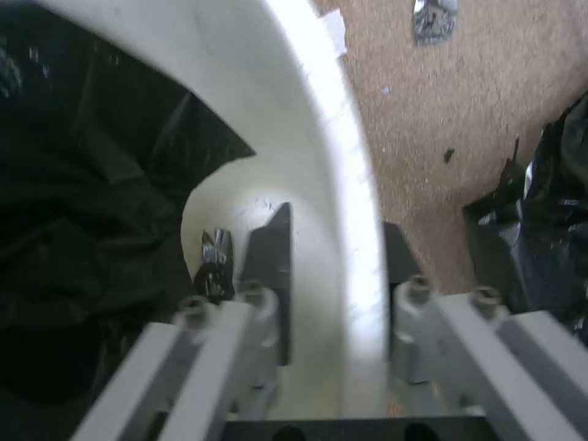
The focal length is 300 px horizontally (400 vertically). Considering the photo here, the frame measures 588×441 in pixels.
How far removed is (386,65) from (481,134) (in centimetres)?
12.5

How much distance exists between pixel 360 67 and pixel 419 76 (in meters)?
0.07

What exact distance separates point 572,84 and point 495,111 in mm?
77

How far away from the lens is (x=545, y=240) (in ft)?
0.75

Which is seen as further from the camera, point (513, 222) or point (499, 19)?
point (499, 19)

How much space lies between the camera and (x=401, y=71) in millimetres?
358

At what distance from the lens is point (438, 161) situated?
13.24 inches

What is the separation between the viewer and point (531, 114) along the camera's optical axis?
318mm

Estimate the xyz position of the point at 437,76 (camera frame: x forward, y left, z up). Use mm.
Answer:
(347, -169, 128)

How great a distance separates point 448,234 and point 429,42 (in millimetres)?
175

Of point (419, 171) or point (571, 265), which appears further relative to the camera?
point (419, 171)

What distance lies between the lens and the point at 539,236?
8.94 inches

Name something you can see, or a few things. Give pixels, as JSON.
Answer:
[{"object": "wall", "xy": [337, 221]}, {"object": "bag", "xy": [85, 202]}]

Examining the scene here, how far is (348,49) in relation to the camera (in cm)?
37.8

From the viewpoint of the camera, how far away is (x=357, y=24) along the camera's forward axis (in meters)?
0.38

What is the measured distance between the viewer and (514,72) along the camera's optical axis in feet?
1.07

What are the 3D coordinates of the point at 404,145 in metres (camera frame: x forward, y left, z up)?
(0.347, -0.130, 0.067)
